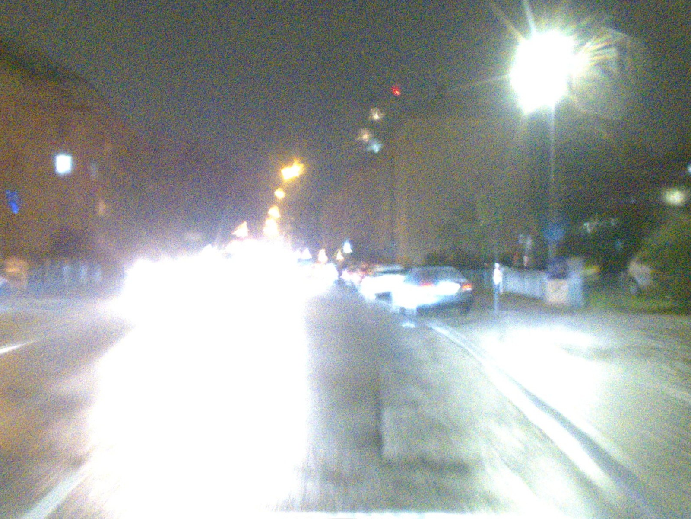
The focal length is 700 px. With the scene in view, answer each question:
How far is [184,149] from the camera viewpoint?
48.4 metres

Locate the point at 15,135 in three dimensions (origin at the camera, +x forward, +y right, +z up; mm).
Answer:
(56177, -26726, 9578)

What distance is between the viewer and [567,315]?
23.0 m

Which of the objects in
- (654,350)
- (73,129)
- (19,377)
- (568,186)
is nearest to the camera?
(19,377)

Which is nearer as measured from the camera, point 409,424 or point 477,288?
point 409,424

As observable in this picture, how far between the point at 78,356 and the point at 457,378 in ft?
20.9

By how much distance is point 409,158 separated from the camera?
6837 centimetres

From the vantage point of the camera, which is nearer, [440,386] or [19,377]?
[440,386]

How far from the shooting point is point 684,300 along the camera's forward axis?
68.7 feet

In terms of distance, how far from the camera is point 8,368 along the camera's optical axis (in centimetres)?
1025

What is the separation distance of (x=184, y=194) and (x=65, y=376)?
39686 mm

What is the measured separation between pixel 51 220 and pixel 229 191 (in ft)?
61.8

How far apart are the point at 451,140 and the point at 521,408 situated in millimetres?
63000

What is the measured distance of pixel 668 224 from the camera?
21.4m

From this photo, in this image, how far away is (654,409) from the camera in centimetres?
738

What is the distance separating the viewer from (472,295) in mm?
21521

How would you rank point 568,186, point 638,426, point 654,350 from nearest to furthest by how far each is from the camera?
point 638,426 < point 654,350 < point 568,186

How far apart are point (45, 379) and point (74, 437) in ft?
10.2

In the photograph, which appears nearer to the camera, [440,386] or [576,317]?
[440,386]

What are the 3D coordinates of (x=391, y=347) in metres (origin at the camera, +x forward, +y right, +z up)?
(13.96, 0.92, -1.68)

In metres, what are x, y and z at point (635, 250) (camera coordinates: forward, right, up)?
(21.61, 8.96, 0.26)

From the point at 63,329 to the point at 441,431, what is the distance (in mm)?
12113

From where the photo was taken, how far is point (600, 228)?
24.6 m
